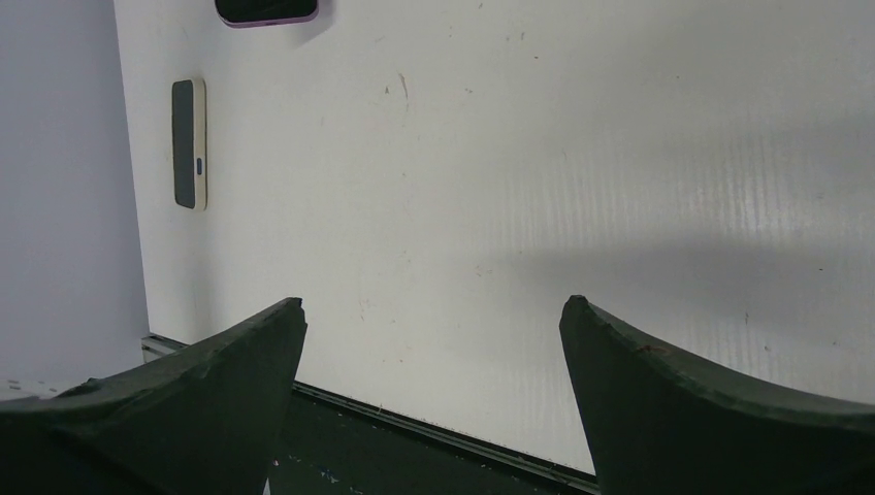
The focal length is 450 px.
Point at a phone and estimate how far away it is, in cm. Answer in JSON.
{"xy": [190, 90], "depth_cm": 49.6}
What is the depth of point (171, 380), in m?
0.079
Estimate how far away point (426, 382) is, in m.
0.305
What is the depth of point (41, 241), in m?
0.650
